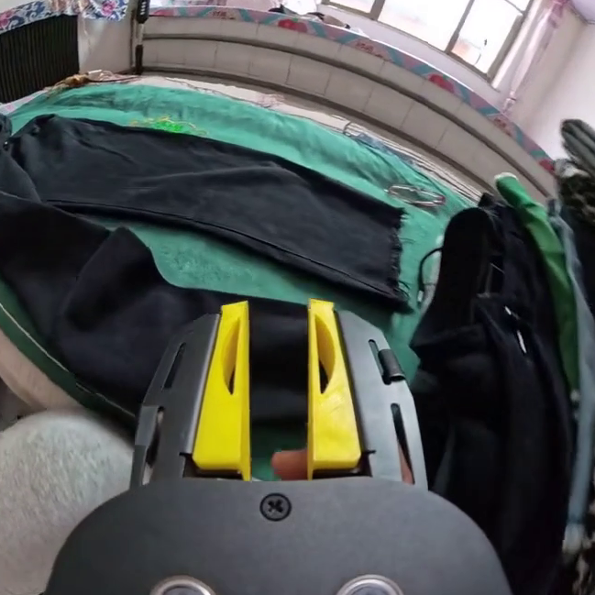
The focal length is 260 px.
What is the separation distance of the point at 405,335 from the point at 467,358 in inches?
5.75

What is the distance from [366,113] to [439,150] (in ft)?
1.688

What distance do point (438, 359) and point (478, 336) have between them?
0.047m

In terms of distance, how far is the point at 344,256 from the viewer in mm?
406

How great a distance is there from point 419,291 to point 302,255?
0.705 feet

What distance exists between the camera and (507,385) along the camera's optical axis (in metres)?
0.173

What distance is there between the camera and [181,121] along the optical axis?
1.846ft

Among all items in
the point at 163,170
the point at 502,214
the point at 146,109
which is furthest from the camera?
the point at 146,109

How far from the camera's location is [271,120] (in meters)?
0.643

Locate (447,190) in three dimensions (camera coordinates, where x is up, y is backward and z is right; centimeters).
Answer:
(33.6, -69.5, 46.9)

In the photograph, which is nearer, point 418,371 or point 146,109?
point 418,371

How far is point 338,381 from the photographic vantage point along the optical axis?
7.9 cm

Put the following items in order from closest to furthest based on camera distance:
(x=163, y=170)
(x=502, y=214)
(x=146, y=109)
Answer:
1. (x=502, y=214)
2. (x=163, y=170)
3. (x=146, y=109)

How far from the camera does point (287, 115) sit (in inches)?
27.13

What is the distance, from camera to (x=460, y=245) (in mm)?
301

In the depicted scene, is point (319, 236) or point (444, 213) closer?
point (319, 236)

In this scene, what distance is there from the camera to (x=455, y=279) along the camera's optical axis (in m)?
0.295

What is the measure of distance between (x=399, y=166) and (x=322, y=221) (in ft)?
1.399

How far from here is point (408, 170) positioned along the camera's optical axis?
26.73 inches

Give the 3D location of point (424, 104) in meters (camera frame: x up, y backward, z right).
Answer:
(1.140, -1.182, 0.751)

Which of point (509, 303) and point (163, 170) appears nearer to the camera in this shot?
point (509, 303)

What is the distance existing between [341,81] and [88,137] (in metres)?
1.408

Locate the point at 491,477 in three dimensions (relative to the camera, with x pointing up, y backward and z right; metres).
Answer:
(-0.139, -0.139, 0.157)
